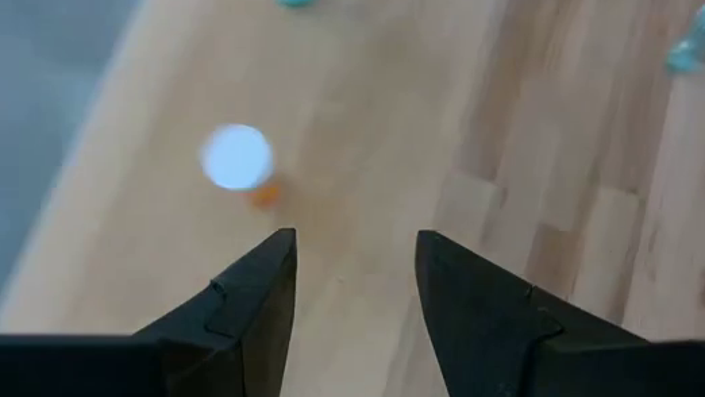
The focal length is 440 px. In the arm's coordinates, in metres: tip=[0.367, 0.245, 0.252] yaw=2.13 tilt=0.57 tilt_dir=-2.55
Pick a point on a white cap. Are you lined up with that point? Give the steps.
White cap: at (235, 153)
Where the gripper would land: (350, 263)
Gap right in the image ≈ -0.046 m
Gap up in the image ≈ 0.041 m
Image right, in the arm's axes = (cos(yaw), sin(yaw)) = (cos(2.13), sin(2.13)) = (-0.531, 0.848)
Image up, in the arm's axes = (-sin(yaw), cos(yaw)) = (-0.848, -0.531)
Move = gap right × image right + gap up × image up = -0.046 × (-0.531, 0.848) + 0.041 × (-0.848, -0.531) = (-0.010, -0.061) m
Target = tip + move = (0.367, 0.245) + (-0.010, -0.061) = (0.357, 0.184) m
Distance to move = √((-0.010)² + (-0.061)²) = 0.062 m
Lined up (within 0.02 m)? 0.062 ≥ 0.02, so no
